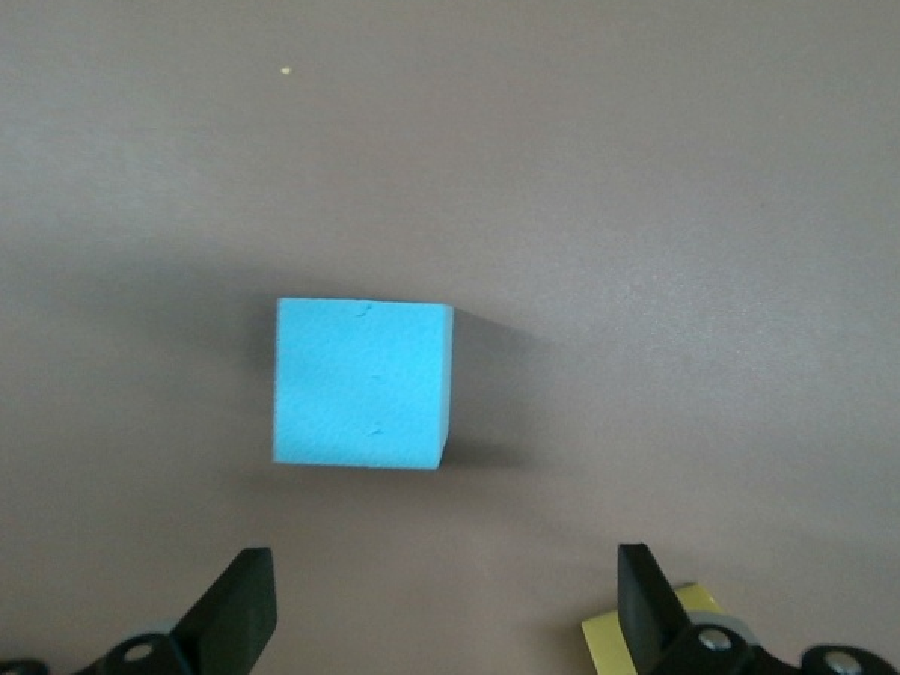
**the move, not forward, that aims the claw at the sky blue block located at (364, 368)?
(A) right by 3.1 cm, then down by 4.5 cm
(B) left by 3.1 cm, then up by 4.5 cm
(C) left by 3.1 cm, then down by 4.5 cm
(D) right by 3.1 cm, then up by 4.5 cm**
(B)

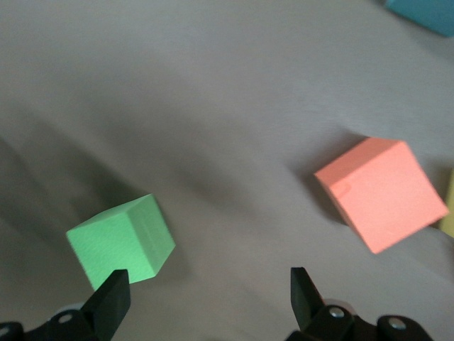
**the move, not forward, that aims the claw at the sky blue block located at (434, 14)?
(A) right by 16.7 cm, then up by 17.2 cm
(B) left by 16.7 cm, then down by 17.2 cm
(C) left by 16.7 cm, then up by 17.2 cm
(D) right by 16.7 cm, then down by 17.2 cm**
(A)

